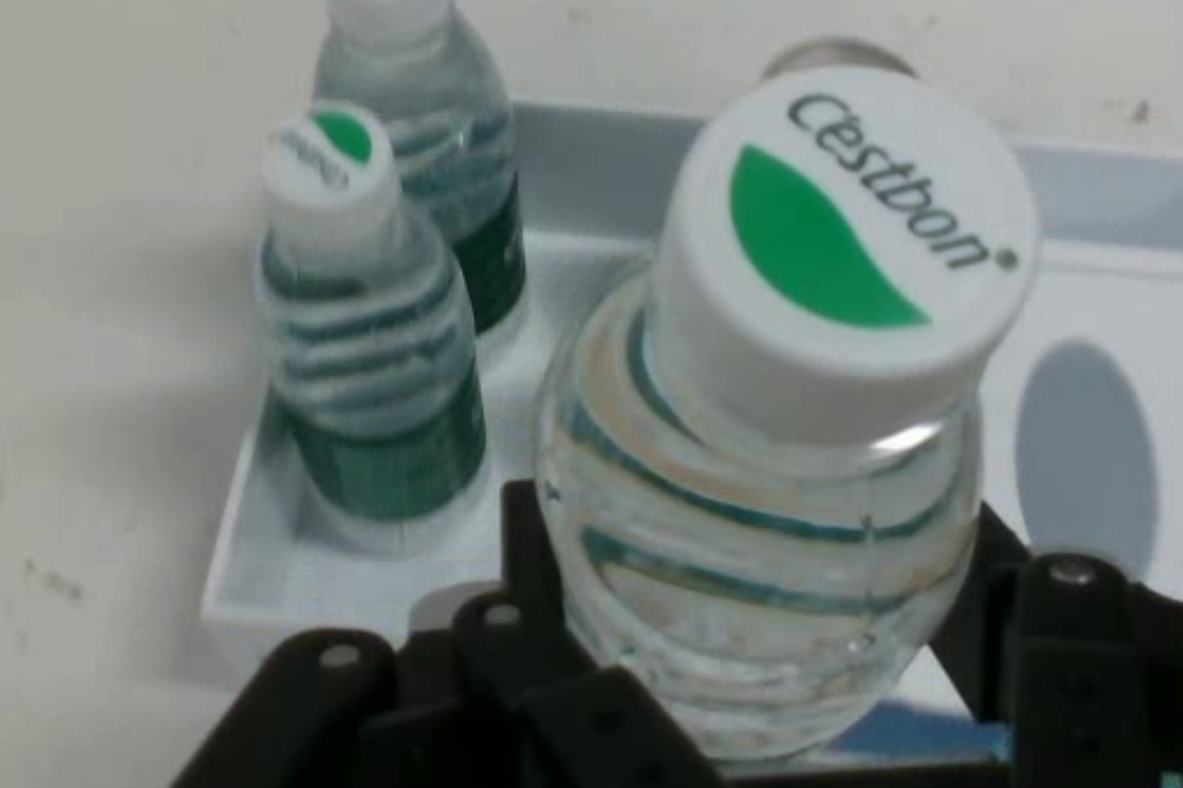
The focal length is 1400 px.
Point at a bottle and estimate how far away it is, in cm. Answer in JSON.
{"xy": [368, 324], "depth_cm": 35.5}
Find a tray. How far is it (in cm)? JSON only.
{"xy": [1112, 394], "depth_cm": 41.9}
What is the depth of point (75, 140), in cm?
57.7
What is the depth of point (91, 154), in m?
0.57
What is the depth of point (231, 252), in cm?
54.7
